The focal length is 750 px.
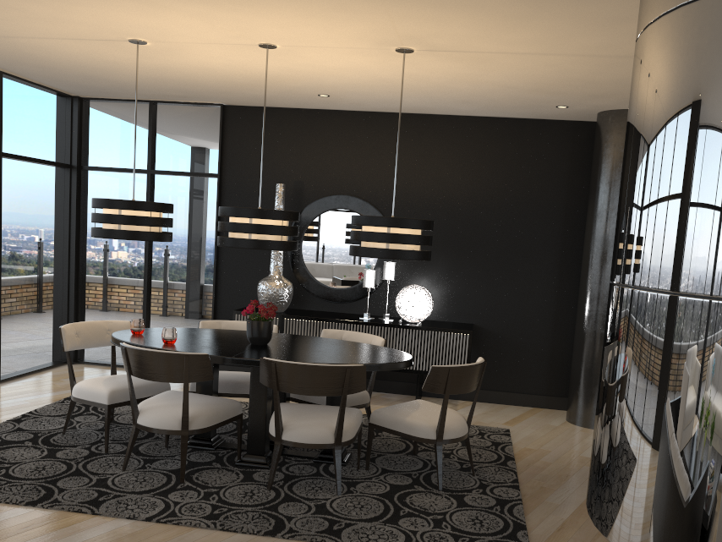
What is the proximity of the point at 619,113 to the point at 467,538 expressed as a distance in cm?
402

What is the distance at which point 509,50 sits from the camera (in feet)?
15.4

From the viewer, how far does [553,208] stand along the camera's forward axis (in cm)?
708

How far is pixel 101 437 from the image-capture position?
520cm

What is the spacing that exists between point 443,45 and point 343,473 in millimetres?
2754

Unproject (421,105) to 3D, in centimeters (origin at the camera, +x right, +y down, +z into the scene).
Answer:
(54, -148, 681)

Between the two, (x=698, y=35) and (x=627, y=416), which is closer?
(x=698, y=35)

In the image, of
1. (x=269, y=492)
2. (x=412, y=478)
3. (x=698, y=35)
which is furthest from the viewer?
(x=412, y=478)

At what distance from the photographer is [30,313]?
23.7 ft

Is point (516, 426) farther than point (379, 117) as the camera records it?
No

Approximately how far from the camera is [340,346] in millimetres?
5217

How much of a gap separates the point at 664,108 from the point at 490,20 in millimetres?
2664

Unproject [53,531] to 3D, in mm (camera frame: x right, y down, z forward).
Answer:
(-1523, 1289, 3624)

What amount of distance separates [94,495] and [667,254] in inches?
140

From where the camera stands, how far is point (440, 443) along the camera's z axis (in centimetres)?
460

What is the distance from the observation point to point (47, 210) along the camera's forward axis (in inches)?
292

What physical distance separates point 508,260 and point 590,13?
354 centimetres

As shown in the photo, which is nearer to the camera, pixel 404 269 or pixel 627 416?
pixel 627 416

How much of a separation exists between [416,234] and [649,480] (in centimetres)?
330

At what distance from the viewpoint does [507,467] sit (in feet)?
16.8

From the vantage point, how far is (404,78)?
5708 millimetres

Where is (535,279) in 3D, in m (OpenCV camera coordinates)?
(1.67, 0.08, 7.13)

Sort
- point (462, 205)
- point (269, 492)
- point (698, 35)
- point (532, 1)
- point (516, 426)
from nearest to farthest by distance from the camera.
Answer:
point (698, 35)
point (532, 1)
point (269, 492)
point (516, 426)
point (462, 205)
